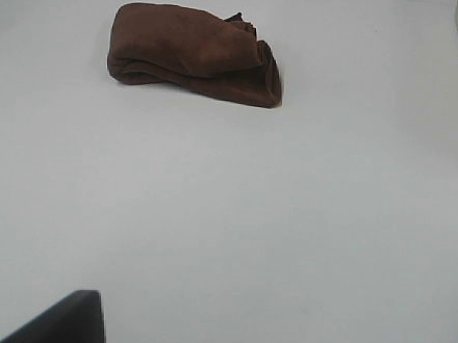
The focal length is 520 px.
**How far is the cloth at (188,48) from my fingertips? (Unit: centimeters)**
approx. 44.2 centimeters

